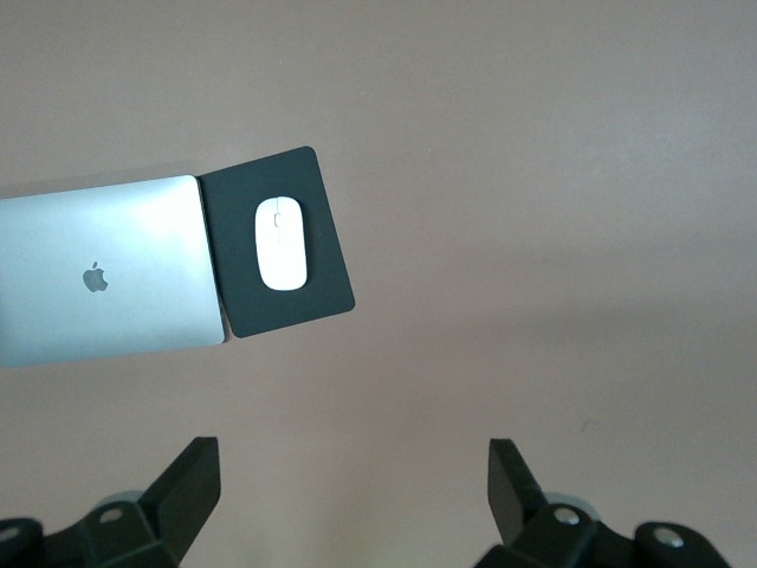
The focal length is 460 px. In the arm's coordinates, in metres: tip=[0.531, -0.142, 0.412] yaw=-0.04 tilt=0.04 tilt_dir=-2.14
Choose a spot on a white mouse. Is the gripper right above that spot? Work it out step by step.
White mouse: pixel (279, 231)
Spot straight below the gripper: (380, 299)
Gap right in the picture ≈ -0.118 m
Gap up in the picture ≈ 0.087 m
Picture right, in the arm's axes = (cos(yaw), sin(yaw)) = (cos(-0.04), sin(-0.04)) = (0.999, -0.040)
Picture up, in the arm's axes = (-sin(yaw), cos(yaw)) = (0.040, 0.999)
Move = gap right * picture right + gap up * picture up = -0.118 * (0.999, -0.040) + 0.087 * (0.040, 0.999) = (-0.114, 0.092) m
Target = tip + move = (0.531, -0.142) + (-0.114, 0.092) = (0.417, -0.050) m
Distance to move = sqrt((-0.114)^2 + 0.092^2) = 0.146 m
Lined up (within 0.02 m)? 0.146 >= 0.02, so no
